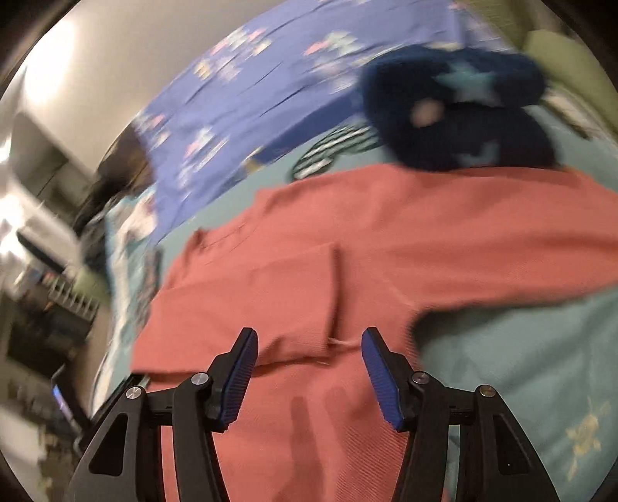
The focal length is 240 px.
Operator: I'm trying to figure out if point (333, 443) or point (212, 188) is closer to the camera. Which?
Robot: point (333, 443)
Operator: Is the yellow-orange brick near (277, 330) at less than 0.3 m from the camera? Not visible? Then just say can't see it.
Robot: can't see it
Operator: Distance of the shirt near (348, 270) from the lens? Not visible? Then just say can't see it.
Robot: roughly 0.165 m
